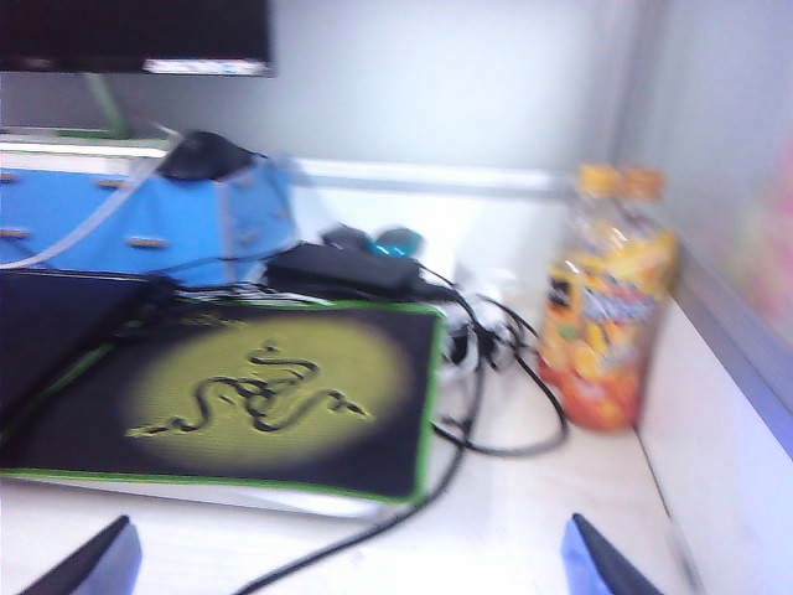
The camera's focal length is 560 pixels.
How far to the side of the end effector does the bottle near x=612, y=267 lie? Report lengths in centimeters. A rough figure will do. right 16
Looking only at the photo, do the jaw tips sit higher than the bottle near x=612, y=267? no
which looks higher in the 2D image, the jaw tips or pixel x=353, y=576 the jaw tips
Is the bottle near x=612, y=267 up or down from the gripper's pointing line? down
